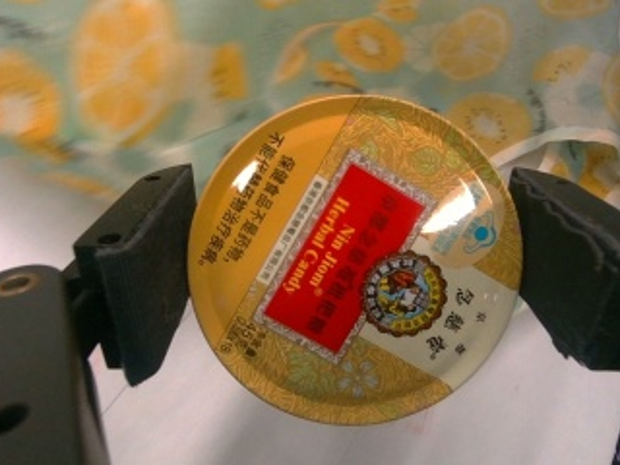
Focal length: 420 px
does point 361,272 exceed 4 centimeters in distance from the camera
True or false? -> true
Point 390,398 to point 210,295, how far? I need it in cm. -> 4.4 centimeters
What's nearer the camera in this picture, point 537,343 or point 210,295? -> Point 210,295 is nearer the lens.
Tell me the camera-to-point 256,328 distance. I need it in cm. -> Estimated at 9.0 centimeters.
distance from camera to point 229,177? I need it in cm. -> Roughly 8.9 centimeters from the viewpoint.
